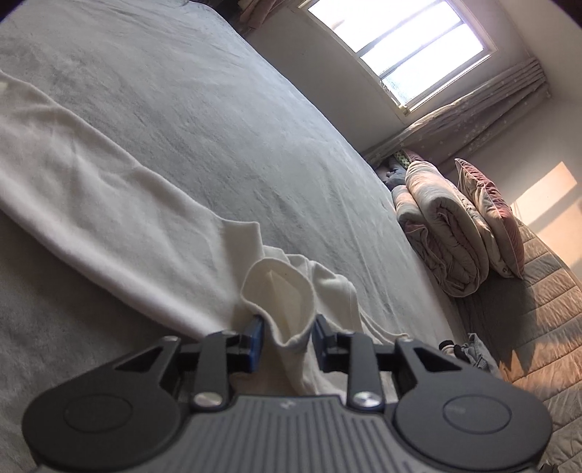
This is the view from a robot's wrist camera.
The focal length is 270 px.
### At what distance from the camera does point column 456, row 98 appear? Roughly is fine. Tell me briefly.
Roughly 1.76 m from the viewpoint.

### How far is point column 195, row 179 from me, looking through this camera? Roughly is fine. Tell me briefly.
Estimated at 0.22 m.

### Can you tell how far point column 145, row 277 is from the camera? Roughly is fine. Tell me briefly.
Looks like 0.13 m.

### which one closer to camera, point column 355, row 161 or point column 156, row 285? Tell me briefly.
It's point column 156, row 285.

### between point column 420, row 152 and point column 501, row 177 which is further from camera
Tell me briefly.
The farther one is point column 420, row 152.

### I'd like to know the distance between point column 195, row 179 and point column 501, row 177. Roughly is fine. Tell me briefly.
2.28 m or so.

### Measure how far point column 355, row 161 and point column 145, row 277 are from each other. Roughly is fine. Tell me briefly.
Just about 1.05 m.

